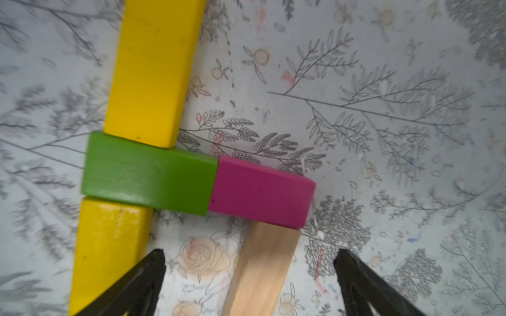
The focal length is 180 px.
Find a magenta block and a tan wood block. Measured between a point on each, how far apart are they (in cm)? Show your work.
Magenta block: pixel (263, 191), depth ≈ 10.3 cm
Tan wood block: pixel (263, 268), depth ≈ 11.3 cm
Offset across the image ≈ 4.7 cm
Depth offset = 11.3 - 10.3 = 1.0 cm
Distance = sqrt(offset across the image^2 + depth offset^2) = sqrt(4.7^2 + 1.0^2) = 4.8 cm
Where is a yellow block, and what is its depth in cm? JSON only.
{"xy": [152, 73], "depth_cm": 8.2}
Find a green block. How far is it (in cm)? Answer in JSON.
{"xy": [147, 172], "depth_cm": 8.9}
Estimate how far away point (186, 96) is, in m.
0.100
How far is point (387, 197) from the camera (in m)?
0.138
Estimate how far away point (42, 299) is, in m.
0.103
